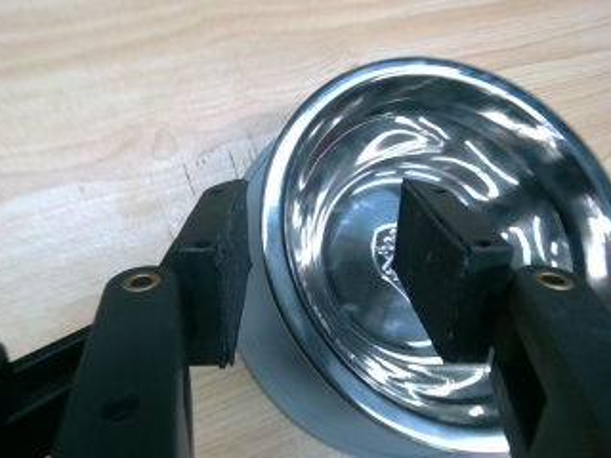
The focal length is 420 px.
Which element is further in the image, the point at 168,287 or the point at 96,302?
the point at 96,302

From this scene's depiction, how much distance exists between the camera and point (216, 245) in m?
0.083

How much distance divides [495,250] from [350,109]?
95mm

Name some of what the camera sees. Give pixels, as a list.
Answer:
- bowl [457, 191]

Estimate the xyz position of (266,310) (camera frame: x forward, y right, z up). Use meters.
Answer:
(0.169, -0.016, -0.033)

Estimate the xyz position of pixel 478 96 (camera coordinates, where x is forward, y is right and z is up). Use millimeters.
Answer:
(160, 67, 51)

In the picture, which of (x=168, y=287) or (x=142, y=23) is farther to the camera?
(x=142, y=23)

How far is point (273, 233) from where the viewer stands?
0.119 metres

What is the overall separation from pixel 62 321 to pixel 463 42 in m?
0.249

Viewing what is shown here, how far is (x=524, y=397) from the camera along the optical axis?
7.3cm

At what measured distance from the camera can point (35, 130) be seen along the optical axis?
7.03 inches

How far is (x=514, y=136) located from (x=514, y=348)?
0.377 ft

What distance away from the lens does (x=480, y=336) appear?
87 mm

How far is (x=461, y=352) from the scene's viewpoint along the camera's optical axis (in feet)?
0.289

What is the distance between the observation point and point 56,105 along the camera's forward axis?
0.184m

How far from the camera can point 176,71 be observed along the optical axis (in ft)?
0.659

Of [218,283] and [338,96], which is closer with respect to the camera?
[218,283]

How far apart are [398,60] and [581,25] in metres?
0.188
